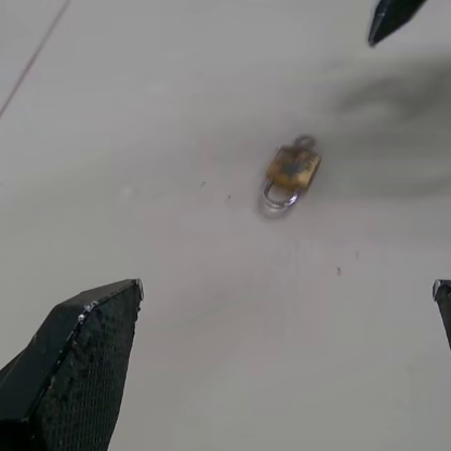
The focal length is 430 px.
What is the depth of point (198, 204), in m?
0.208
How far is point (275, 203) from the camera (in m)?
0.205
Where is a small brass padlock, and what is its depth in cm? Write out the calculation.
Pixel: (293, 168)
Opposite edges: (271, 163), (310, 182)
Size in the image = sqrt((310 - 271)**2 + (182 - 163)**2) = 43 px
True size ~ 2.3 cm
Distance from the camera = focal length * true size / size in the image = 430 * 2.3 / 43 = 23.0 cm
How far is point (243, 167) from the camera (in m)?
0.220
